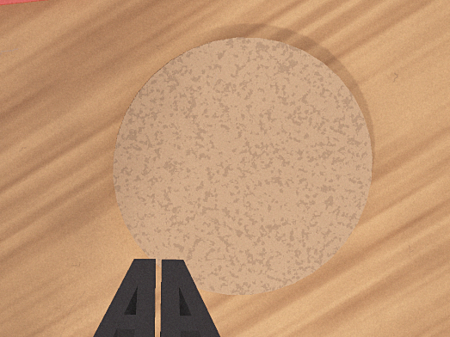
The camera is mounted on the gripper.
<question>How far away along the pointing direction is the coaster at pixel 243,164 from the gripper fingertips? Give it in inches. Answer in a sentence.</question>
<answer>To be level with the coaster, the gripper must still advance 3.6 inches.</answer>
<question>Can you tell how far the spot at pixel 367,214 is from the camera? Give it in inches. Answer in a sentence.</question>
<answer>The z-distance from the camera to the spot at pixel 367,214 is 8.8 inches.</answer>
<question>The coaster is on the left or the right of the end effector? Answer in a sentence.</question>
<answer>To center on the coaster, the arm must translate right.</answer>
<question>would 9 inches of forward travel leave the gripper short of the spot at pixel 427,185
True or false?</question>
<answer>false</answer>
